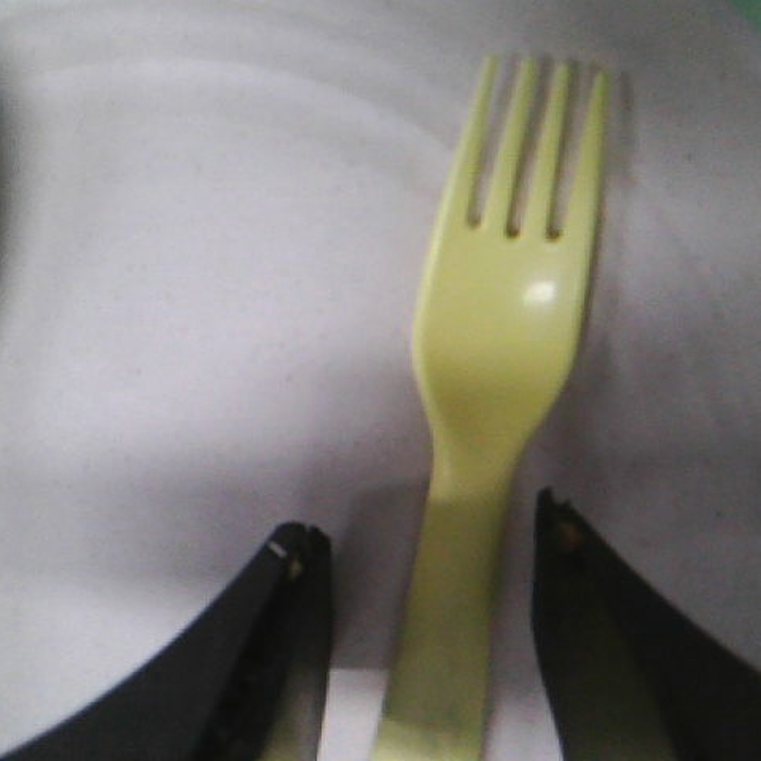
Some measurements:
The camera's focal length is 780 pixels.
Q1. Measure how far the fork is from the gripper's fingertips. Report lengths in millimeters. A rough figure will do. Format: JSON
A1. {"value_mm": 43}

